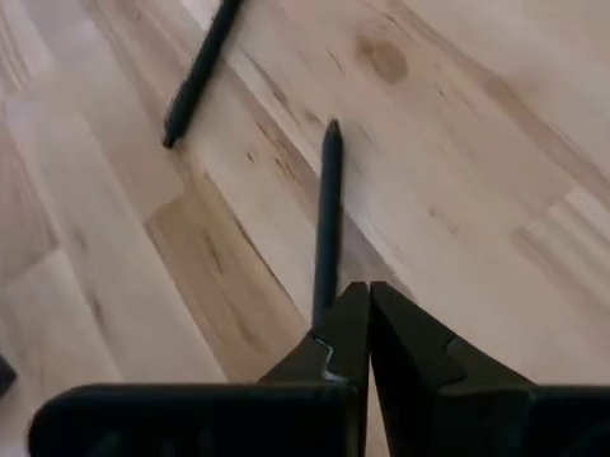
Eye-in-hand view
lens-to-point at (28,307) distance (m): 0.223
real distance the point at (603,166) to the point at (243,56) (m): 0.191
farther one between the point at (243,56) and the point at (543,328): point at (243,56)
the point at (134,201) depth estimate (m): 0.226
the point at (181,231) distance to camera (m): 0.213
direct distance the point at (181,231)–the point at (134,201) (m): 0.035
